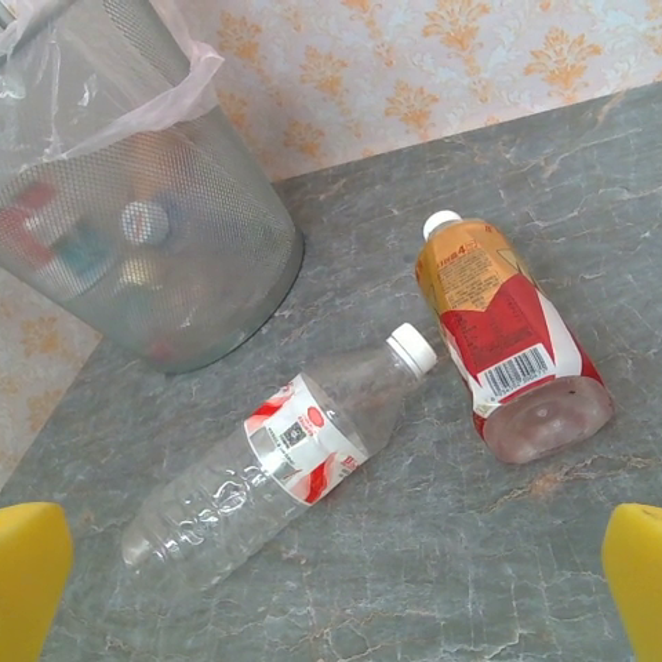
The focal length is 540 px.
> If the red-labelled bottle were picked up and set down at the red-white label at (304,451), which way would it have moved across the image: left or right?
left
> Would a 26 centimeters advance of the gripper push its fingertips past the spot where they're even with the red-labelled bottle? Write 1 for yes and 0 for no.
1
